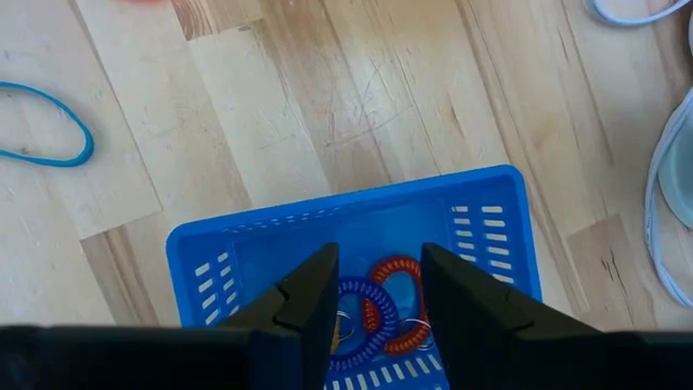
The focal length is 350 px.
Prompt: How far into the scene is point (339, 181), counting from the camera?
Response: 20.2 cm

Prompt: Point (276, 236) — depth?
Response: 19.2 cm

Prompt: What distance is point (531, 25) from the camera at?
Response: 22.2 cm

Prompt: What is the depth value of point (617, 262)?
Response: 23.4 cm

